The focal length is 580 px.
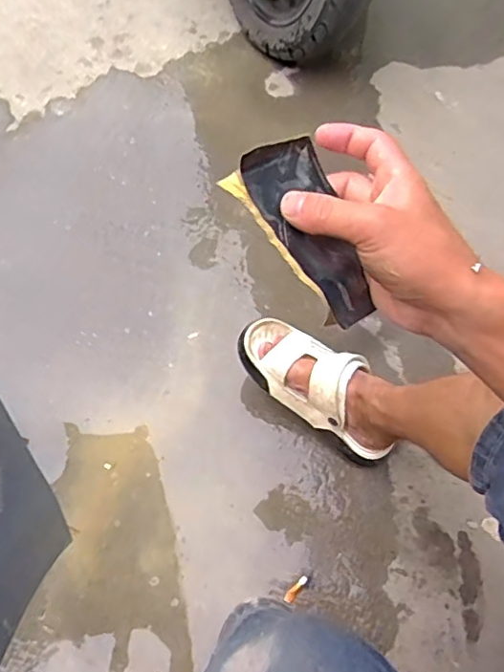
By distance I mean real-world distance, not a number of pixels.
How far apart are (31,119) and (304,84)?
0.518 meters

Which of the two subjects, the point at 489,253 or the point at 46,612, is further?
the point at 489,253

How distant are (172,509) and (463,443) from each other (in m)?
0.418

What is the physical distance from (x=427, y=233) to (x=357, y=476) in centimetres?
55.2

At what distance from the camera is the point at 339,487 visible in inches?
31.07

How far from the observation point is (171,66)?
1164 mm

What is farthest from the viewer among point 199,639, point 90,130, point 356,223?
point 90,130

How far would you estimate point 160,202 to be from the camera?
1011mm

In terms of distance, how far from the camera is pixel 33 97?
1.125 metres

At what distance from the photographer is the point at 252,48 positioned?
1.174 metres

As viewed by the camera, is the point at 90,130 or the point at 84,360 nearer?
the point at 84,360

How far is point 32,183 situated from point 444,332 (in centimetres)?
89.8

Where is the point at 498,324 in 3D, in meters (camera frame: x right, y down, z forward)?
(0.131, -0.006, 0.308)

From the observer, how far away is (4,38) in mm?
1206

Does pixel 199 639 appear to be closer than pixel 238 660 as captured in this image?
No

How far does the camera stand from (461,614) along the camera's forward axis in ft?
2.351

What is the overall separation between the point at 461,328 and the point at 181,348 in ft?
2.013

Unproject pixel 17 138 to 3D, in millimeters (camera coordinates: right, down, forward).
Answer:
(-426, -359, 1079)

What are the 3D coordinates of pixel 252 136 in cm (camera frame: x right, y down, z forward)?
(0.2, -38.2, 113.4)

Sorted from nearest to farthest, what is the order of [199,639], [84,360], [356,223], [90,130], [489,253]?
[356,223] → [199,639] → [84,360] → [489,253] → [90,130]

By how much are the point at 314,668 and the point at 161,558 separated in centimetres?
46.9

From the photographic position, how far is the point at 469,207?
994 mm

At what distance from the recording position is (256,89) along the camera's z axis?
1148 mm
